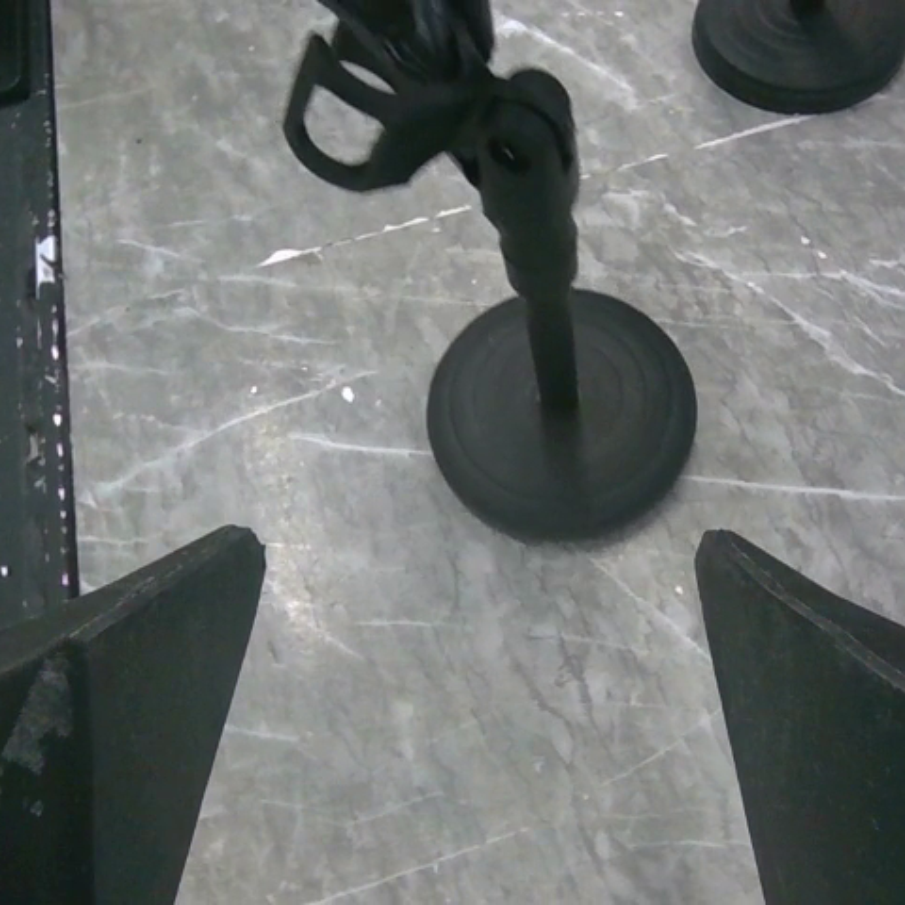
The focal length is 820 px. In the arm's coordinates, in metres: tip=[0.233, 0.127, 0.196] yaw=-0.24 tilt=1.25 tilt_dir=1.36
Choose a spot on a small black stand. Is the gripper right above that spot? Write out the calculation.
Small black stand: pixel (551, 283)
Spot straight below the gripper: (535, 675)
Error right in the picture: about 0.014 m
Error up in the picture: about 0.092 m
Picture right, in the arm's axes = (cos(yaw), sin(yaw)) = (cos(-0.24), sin(-0.24)) = (0.971, -0.238)
Picture up, in the arm's axes = (-sin(yaw), cos(yaw)) = (0.238, 0.971)
Move = error right * picture right + error up * picture up = 0.014 * (0.971, -0.238) + 0.092 * (0.238, 0.971) = (0.035, 0.086) m
Target = tip + move = (0.233, 0.127) + (0.035, 0.086) = (0.268, 0.213) m
Length of the move = sqrt(0.035^2 + 0.086^2) = 0.093 m
Lined up (within 0.02 m)? 0.093 >= 0.02, so no
